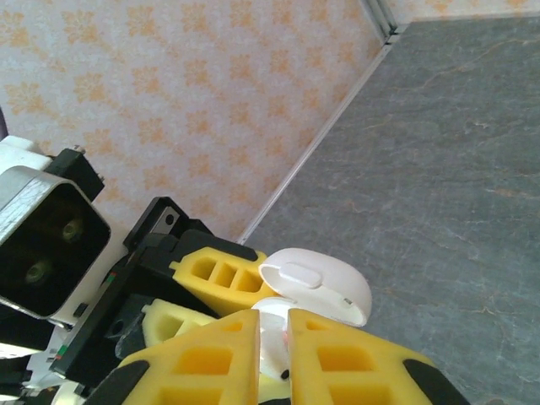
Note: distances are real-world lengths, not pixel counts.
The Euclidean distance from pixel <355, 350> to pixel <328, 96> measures 810 mm.
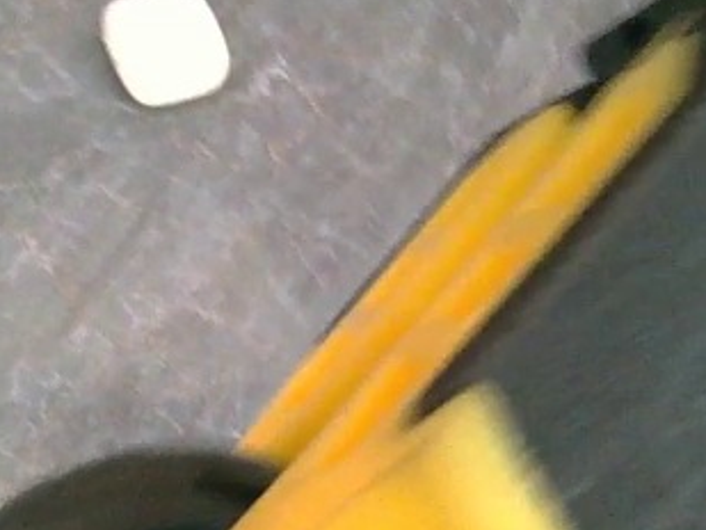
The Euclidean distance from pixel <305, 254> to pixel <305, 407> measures 287 mm.
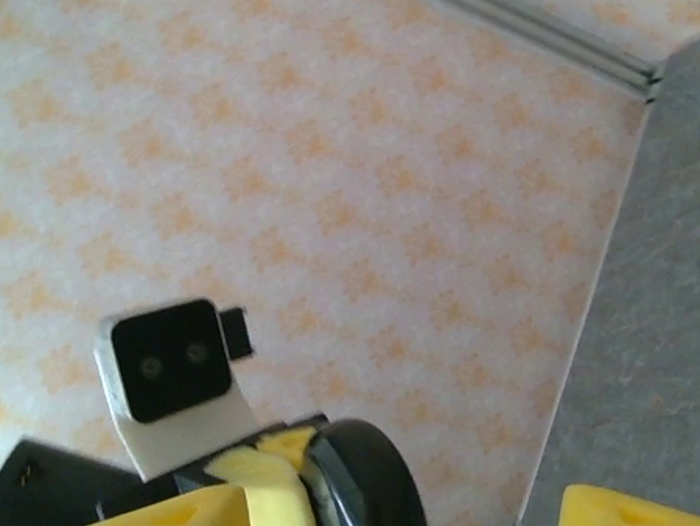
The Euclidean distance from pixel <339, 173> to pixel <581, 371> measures 394 mm.
